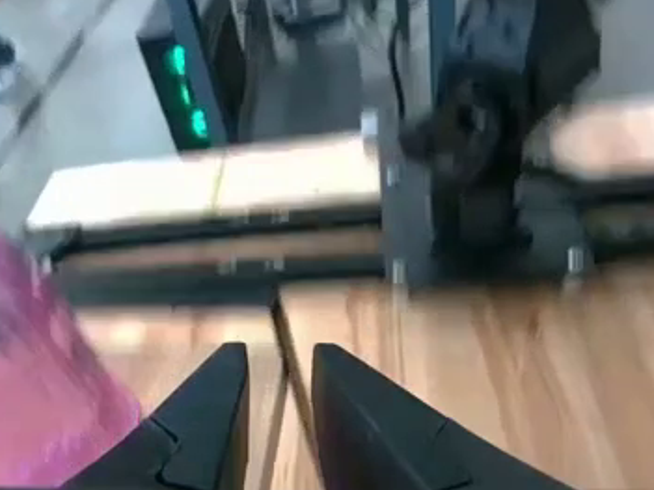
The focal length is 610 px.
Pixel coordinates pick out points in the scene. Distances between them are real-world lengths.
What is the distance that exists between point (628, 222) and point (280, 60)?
202.4cm

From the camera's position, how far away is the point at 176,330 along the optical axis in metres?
0.429

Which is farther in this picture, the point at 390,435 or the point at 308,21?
the point at 308,21

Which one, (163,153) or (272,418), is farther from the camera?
(163,153)

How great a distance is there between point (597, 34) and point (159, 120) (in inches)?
91.00

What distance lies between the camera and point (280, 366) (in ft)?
1.291

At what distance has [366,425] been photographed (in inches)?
2.97

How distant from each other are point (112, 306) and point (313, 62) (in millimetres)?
1934

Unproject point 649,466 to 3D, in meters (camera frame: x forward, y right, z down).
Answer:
(0.322, 0.158, 0.111)

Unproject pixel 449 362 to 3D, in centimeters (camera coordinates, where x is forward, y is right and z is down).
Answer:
(38.2, 7.3, 7.2)

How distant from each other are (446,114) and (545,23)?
0.066 m

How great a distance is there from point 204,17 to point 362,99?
66.4cm

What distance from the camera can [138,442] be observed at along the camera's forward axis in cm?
6.5

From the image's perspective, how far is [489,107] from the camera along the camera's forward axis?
335 millimetres

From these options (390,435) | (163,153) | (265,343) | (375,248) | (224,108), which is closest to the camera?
(390,435)

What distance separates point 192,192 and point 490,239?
0.270 meters

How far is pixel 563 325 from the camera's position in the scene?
0.392 meters

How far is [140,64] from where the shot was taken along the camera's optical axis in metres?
2.915

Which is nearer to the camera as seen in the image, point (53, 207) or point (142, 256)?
point (142, 256)

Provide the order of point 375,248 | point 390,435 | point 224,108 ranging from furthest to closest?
point 224,108
point 375,248
point 390,435

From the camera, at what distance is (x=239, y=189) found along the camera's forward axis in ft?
1.784

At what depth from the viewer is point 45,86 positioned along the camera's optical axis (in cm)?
291.0

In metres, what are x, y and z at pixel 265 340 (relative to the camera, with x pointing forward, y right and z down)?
(0.411, -0.043, 0.065)
